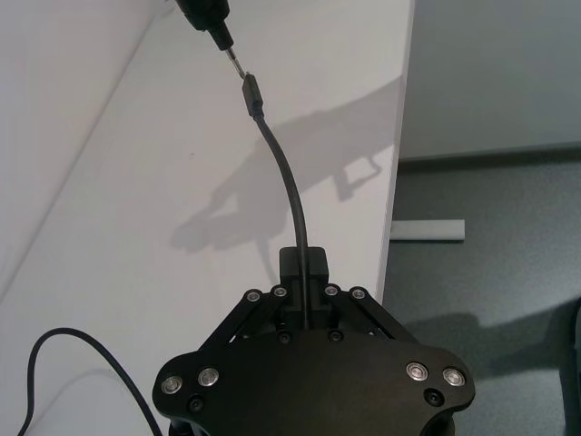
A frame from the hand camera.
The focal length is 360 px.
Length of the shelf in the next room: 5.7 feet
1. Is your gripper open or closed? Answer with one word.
Closed
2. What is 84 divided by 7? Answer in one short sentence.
84 divided by 7 is 12.
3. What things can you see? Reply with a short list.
Black gripper, black cable, dark tool with metal tip, white surface, grey floor
4. Estimate the camera's range to the white table at (136,227). [m] Round it.
0.46
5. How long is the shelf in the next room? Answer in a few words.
5.7 feet
6. Distance of point (385,191) from the lens? [m] Round it.
0.33
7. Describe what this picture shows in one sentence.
A black gripper holds a black cable over a white surface, with the cable's far end meeting the metal tip of a dark tool and a grey floor off to the right.
